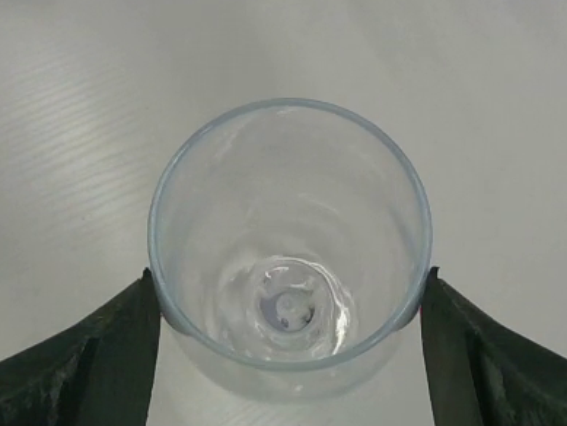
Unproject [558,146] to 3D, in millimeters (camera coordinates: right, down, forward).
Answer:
(218, -53, 440)

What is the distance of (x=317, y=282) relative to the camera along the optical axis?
0.200m

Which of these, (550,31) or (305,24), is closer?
(305,24)

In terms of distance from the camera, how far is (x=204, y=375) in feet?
1.095

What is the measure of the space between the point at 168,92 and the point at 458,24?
0.756ft

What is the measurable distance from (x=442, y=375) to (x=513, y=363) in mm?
35

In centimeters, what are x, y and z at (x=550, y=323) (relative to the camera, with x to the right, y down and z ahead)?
(19.6, 8.1, 40.7)

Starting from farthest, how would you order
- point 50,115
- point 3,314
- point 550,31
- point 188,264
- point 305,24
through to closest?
point 550,31 > point 305,24 > point 50,115 > point 3,314 > point 188,264

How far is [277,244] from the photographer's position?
19.6 cm

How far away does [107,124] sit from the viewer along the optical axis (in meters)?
0.346

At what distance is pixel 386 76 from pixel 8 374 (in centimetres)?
35.9

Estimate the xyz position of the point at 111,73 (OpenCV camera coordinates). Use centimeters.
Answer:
(-10.4, -8.4, 35.2)

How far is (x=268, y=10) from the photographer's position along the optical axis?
390 millimetres

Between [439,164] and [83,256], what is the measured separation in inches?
9.62

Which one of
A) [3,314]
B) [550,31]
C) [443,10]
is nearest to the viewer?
[3,314]

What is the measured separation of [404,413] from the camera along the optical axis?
36.3 cm

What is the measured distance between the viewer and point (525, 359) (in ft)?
0.292

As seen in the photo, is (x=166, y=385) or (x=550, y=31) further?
(x=550, y=31)

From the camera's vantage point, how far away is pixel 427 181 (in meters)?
0.400

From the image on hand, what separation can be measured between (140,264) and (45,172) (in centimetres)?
7.4

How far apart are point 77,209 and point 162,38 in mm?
120

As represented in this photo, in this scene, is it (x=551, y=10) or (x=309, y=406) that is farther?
(x=551, y=10)

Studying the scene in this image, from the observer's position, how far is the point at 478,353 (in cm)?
9.3
